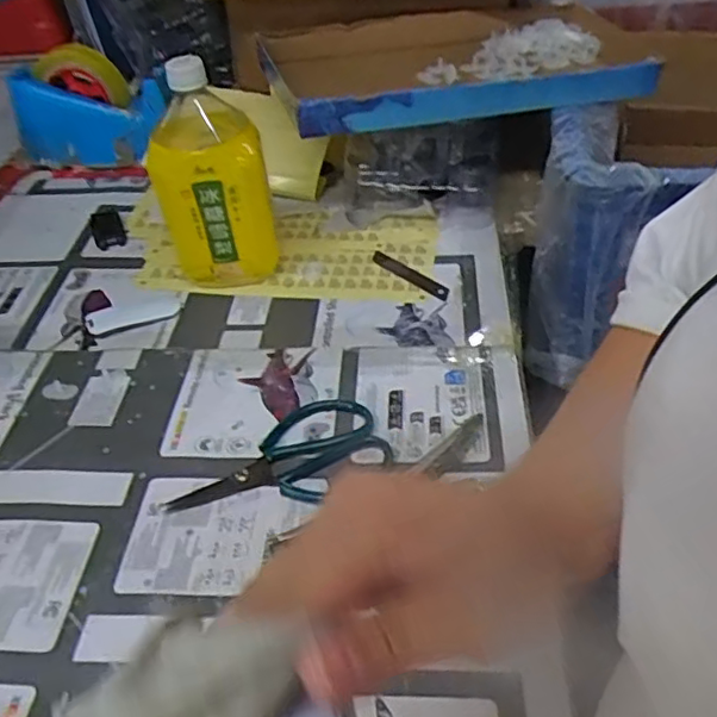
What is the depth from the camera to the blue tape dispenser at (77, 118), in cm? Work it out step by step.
Edge pixels: (11, 105), (166, 108)
True size parallel to the image plane: about 18.8 cm
Size in pixels = sqrt((166 - 11)^2 + (108 - 105)^2) = 155 px
Focal length: about 690 px
Depth = focal length * true size / size in pixels = 690 * 18.8 / 155 = 83.7 cm
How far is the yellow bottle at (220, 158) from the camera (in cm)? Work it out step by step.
Edge pixels: (182, 55), (229, 287)
True size parallel to the image plane: about 21.4 cm
Size in pixels = sqrt((229 - 182)^2 + (287 - 55)^2) = 237 px
Depth = focal length * true size / size in pixels = 690 * 21.4 / 237 = 62.3 cm
